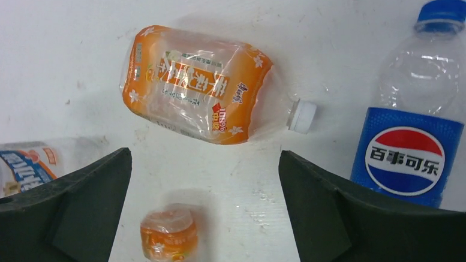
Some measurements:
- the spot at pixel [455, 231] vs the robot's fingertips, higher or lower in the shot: Lower.
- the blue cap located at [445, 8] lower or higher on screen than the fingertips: Higher.
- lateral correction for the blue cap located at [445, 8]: Right.
